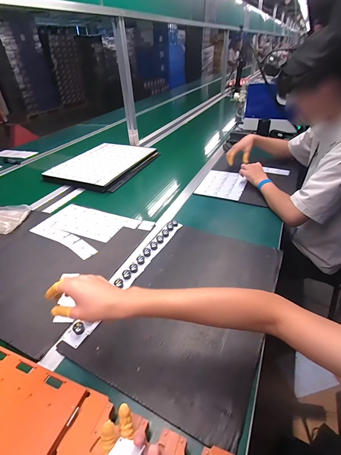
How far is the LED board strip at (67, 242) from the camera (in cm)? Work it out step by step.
Endpoints: (37, 225), (93, 255)
Actual size ≈ 19.9 cm
Size in the image = sqrt((93 - 37)^2 + (255 - 225)^2) = 64 px
Focal length ≈ 250 px
Depth = focal length * actual size / size in the image = 250 * 19.9 / 64 = 77.7 cm
